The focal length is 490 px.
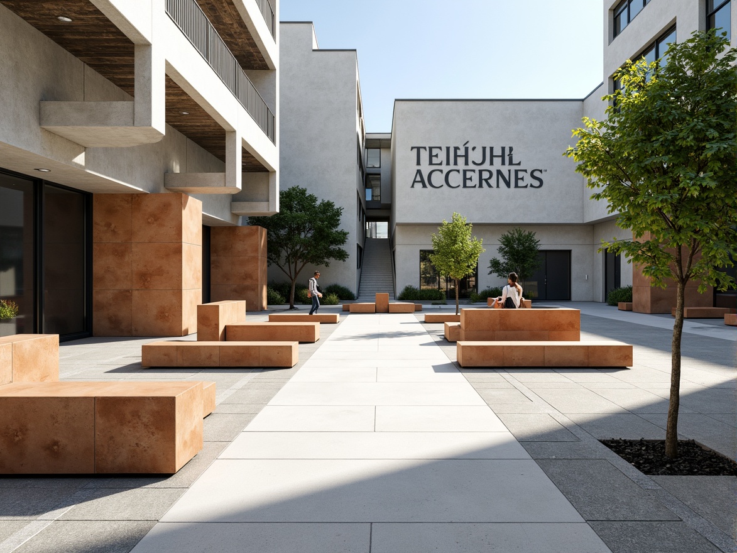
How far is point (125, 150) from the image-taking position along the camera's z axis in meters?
13.6

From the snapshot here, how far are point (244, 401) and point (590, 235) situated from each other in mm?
31846

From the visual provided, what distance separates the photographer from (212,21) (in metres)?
17.1

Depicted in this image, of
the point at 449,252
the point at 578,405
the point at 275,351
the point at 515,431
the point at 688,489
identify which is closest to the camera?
the point at 688,489

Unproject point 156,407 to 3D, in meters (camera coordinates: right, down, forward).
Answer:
(-1.95, 1.21, 4.55)

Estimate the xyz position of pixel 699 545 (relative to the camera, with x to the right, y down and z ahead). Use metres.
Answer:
(2.24, 1.81, 3.33)

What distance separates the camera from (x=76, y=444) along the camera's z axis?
4568 millimetres

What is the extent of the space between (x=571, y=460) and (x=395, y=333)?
10993 mm

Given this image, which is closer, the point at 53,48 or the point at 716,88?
the point at 716,88

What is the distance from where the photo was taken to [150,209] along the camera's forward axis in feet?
49.3

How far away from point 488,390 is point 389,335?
24.1 ft

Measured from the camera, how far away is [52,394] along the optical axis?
15.2 ft

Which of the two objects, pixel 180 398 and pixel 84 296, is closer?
pixel 180 398

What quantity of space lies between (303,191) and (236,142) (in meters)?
13.1

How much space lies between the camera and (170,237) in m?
15.1

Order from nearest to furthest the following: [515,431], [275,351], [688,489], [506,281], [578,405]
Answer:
1. [688,489]
2. [515,431]
3. [578,405]
4. [275,351]
5. [506,281]

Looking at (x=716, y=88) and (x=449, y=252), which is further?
(x=449, y=252)

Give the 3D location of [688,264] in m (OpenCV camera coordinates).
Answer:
(3.19, -0.12, 4.92)

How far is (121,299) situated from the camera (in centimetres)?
1511

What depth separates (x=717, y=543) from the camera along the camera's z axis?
3340 millimetres

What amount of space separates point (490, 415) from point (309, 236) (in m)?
23.7

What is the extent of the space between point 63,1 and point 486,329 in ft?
35.7

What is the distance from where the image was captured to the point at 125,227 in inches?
590
